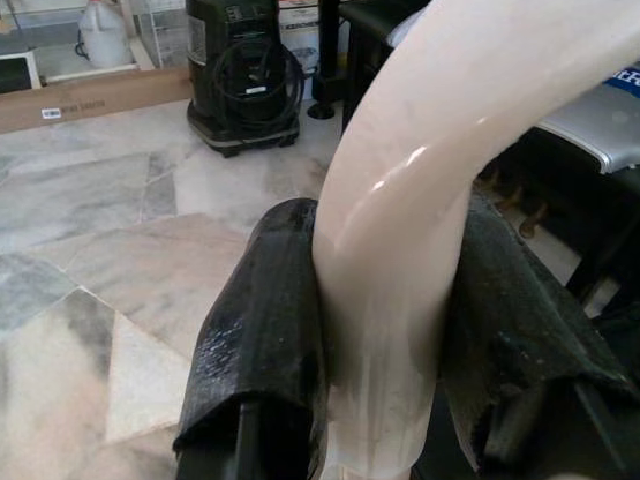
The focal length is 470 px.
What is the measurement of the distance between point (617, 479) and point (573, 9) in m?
0.07

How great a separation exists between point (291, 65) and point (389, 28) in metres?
0.40

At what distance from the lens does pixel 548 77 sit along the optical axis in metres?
0.08

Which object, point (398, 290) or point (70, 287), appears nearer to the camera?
point (398, 290)

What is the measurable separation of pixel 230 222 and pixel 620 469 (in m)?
1.08

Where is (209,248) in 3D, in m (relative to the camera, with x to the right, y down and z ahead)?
(-0.250, 0.019, 1.053)

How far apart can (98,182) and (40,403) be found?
1.949ft

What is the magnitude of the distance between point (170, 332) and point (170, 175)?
49.2 cm

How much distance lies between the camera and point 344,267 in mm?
63

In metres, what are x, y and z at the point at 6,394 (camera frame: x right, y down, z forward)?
(-0.542, 0.266, 0.810)

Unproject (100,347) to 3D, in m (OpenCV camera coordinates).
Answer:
(-0.410, 0.201, 0.875)

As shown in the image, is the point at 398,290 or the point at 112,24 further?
the point at 112,24

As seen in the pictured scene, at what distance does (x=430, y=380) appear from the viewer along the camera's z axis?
81 millimetres

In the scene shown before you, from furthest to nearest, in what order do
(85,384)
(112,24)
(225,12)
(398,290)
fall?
(112,24), (225,12), (85,384), (398,290)

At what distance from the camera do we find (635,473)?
7.4cm

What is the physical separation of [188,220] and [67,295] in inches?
11.97

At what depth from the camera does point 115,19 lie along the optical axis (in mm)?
1542

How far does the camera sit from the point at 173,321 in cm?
91.9

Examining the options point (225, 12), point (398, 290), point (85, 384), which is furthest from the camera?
point (225, 12)

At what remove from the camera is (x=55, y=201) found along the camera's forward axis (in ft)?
3.77

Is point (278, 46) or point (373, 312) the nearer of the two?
point (373, 312)

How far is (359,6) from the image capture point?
0.93 meters

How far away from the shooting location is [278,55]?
1.15 m
